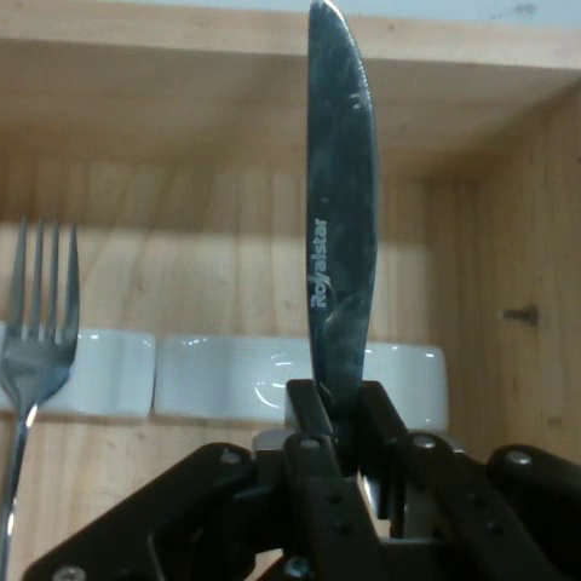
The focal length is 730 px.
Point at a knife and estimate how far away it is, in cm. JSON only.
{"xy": [340, 115], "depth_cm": 17.3}
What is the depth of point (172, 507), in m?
0.117
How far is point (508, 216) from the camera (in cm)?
27.3
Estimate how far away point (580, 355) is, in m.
0.226
